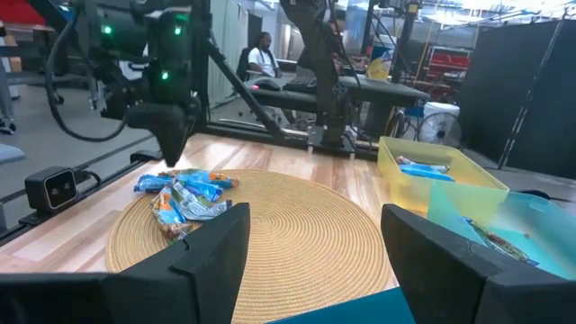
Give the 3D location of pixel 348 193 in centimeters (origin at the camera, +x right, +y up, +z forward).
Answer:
(11.3, -5.8, 55.3)

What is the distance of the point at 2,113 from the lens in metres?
2.500

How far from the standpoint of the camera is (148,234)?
0.370 meters

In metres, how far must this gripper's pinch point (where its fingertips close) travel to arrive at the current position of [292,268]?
0.260

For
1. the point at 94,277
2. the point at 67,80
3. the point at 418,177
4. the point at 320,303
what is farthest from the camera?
the point at 67,80

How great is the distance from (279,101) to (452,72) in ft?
9.345

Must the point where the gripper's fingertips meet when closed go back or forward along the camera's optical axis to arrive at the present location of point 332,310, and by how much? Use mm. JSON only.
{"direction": "forward", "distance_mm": 112}

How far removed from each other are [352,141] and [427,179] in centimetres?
29.8

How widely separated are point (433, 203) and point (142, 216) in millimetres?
434

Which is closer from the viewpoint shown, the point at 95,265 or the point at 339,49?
the point at 95,265

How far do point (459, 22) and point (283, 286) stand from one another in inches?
138.47

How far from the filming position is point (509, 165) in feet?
9.973

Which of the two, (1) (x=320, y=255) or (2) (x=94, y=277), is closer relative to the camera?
(2) (x=94, y=277)

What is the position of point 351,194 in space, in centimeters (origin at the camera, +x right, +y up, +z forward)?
(11.8, -6.0, 55.1)

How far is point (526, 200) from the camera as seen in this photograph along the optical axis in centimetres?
48.5

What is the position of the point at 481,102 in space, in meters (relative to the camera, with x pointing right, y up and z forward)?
(2.138, 0.678, 3.223)

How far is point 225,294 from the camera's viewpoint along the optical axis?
0.253 feet

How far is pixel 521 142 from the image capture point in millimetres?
2902

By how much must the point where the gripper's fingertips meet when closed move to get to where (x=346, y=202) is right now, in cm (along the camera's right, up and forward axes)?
(9.0, -5.1, 40.5)

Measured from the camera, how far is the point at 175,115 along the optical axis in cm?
36.4

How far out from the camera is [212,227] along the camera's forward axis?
8.1 centimetres

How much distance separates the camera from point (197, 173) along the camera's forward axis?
50.1 centimetres

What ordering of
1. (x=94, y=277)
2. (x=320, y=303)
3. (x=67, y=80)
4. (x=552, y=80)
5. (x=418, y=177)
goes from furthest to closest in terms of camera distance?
(x=67, y=80) → (x=552, y=80) → (x=418, y=177) → (x=320, y=303) → (x=94, y=277)

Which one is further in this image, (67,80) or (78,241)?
(67,80)

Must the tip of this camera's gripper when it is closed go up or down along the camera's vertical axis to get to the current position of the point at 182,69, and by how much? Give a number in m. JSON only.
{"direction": "up", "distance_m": 0.148}

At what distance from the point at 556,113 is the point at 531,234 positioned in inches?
117.44

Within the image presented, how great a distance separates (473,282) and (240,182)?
19.37 inches
